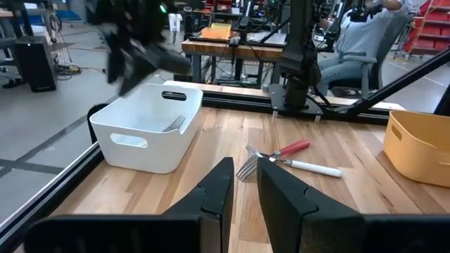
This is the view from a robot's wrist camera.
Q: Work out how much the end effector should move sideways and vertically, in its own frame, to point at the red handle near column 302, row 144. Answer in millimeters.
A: 141 mm to the right and 130 mm down
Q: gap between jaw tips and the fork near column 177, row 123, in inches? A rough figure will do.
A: 16 in
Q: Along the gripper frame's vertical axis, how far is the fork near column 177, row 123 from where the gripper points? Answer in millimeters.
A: 103 mm down
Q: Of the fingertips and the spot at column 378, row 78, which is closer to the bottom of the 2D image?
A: the fingertips
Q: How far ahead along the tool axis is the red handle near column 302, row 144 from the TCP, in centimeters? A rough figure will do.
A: 32 cm
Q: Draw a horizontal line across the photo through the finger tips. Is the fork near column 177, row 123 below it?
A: no
